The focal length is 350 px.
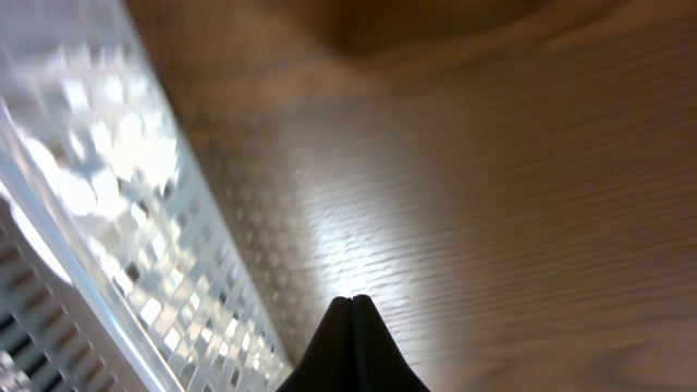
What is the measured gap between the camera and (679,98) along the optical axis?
157 mm

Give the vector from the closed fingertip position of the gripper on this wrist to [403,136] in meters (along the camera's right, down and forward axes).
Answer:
(0.028, -0.062, 0.073)

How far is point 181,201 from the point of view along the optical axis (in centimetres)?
18.0

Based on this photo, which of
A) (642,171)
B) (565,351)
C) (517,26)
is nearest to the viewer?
(517,26)

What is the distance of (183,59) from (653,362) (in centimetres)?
31.3

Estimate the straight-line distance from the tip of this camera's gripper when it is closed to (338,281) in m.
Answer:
0.11

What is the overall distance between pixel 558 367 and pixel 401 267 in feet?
0.41

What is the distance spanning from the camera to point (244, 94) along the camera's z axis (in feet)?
0.53

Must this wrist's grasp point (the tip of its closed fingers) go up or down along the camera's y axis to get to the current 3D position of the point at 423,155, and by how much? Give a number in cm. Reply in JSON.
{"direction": "up", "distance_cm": 5.4}

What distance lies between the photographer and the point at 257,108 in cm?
16.5

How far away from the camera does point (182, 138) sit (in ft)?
0.56

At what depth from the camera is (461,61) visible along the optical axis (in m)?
0.15

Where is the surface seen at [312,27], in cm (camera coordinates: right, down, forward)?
(-1.4, -7.2, 15.1)

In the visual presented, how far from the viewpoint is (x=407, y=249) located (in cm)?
19.1

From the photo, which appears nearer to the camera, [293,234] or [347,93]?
[347,93]

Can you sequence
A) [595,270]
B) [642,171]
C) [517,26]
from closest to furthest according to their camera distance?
[517,26], [642,171], [595,270]

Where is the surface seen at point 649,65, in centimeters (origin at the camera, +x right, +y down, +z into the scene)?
(13.3, -5.6, 15.3)

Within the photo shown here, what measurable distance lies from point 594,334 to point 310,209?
7.25 inches

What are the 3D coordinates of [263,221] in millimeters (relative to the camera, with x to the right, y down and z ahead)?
(-43, 14, 187)

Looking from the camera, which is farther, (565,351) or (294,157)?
(565,351)

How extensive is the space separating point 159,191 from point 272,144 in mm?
61

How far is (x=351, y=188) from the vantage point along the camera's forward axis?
17.9 centimetres

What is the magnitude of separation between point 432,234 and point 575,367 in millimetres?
134

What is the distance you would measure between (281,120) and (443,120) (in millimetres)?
76

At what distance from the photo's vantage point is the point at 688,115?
16.0 cm

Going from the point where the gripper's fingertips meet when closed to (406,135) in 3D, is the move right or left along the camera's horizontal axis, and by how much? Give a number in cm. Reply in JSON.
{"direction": "right", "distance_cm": 2.9}

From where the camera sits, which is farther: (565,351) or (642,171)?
(565,351)
